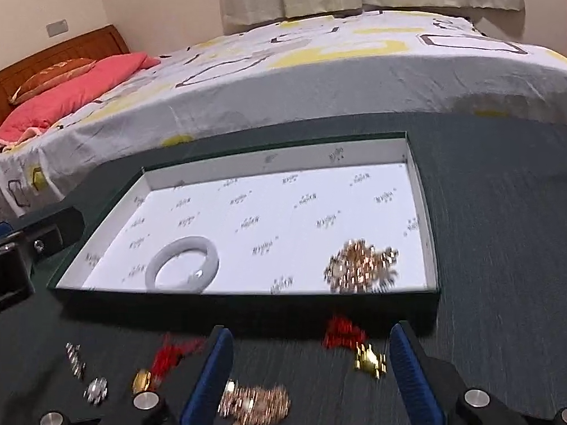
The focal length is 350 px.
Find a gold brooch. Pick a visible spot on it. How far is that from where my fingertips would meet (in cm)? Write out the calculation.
Where the fingertips would meet: at (314, 342), depth ≈ 12.9 cm
Gold brooch: at (355, 269), depth ≈ 23.8 cm
Forward = object depth - fingertip depth = 23.8 - 12.9 = 10.9 cm
Right of the fingertips ≈ 2.9 cm
Down from the fingertips ≈ -2.1 cm
Distance = √(forward² + right² + down²) = √(10.9² + 2.9² + (-2.1)²) = 11.5 cm
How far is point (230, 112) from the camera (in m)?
0.576
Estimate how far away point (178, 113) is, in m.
0.599
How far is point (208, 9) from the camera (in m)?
1.637
